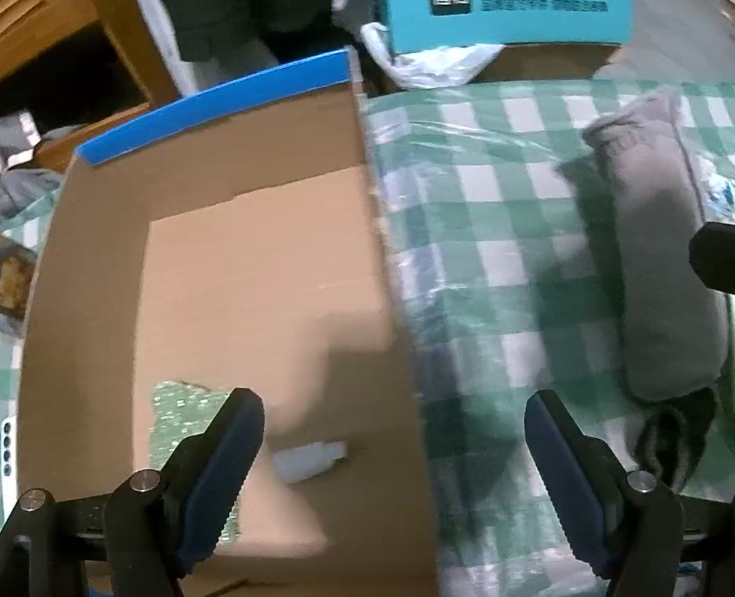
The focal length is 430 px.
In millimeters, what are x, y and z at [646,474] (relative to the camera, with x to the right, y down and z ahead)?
(56, 37, 68)

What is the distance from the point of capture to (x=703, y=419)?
207mm

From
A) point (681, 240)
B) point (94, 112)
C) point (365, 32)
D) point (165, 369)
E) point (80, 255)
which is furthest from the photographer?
point (94, 112)

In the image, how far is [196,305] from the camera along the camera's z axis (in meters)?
0.31

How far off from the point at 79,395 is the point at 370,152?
0.24 metres

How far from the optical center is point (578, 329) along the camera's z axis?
262 millimetres

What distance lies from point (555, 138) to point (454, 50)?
0.22 metres

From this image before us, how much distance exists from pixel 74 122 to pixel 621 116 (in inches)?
41.80

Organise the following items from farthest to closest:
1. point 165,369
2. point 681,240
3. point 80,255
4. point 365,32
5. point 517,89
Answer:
point 365,32 > point 517,89 > point 165,369 > point 80,255 > point 681,240

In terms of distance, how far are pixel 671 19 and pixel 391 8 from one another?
124.0cm

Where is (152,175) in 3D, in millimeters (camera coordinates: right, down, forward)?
(-172, -95, 300)

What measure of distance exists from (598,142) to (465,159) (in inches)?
4.23

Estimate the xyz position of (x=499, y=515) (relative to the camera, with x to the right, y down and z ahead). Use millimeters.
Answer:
(74, 126, 216)

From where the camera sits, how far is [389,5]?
41.0 cm

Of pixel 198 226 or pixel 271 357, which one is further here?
pixel 198 226

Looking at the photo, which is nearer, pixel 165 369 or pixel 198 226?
pixel 165 369

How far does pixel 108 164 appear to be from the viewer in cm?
27.8

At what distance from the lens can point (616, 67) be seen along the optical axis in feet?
2.75

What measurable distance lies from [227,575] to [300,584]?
52 millimetres

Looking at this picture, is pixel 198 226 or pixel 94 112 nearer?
pixel 198 226

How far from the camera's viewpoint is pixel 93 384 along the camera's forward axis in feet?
0.83

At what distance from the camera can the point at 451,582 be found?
202 millimetres

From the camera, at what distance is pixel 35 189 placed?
2.217ft
